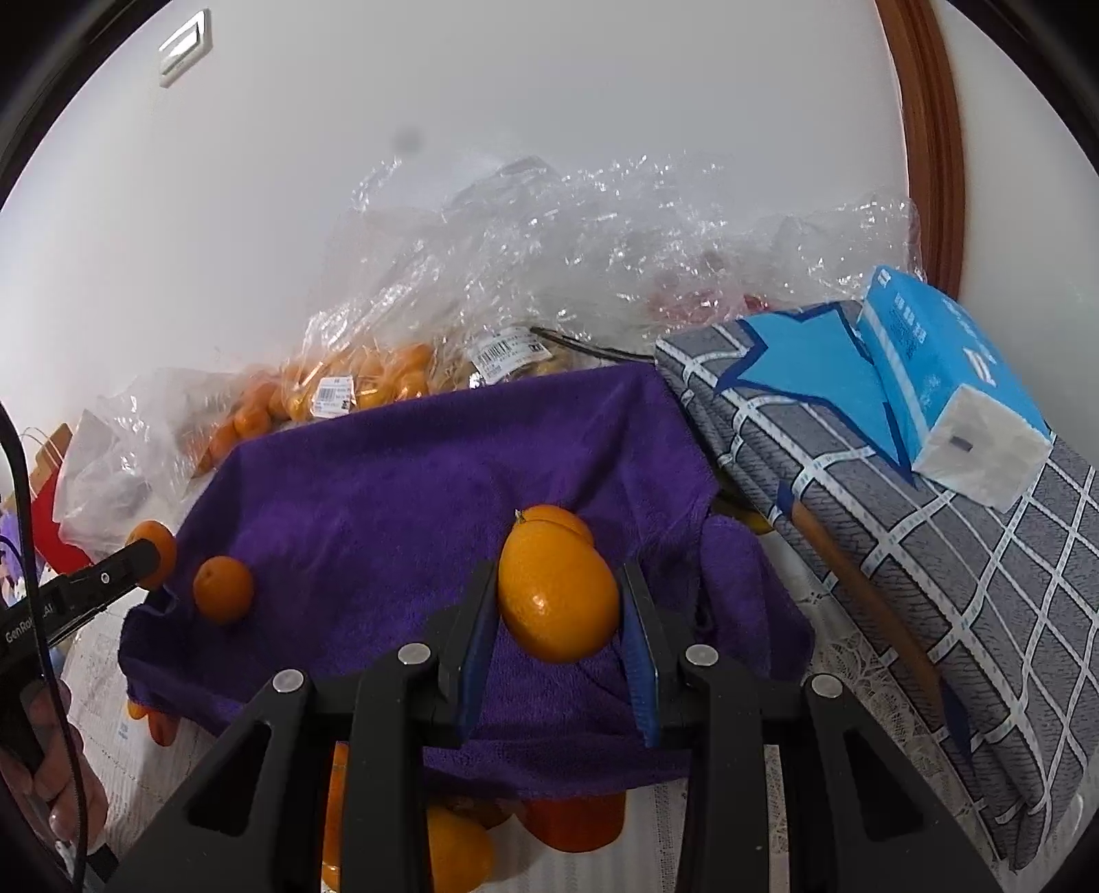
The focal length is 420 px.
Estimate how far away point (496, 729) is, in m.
0.13
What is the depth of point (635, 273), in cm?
32.0
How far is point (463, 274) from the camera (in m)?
0.33
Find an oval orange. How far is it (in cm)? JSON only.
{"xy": [558, 602], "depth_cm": 10.4}
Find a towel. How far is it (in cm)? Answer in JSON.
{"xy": [412, 495], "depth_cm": 23.7}
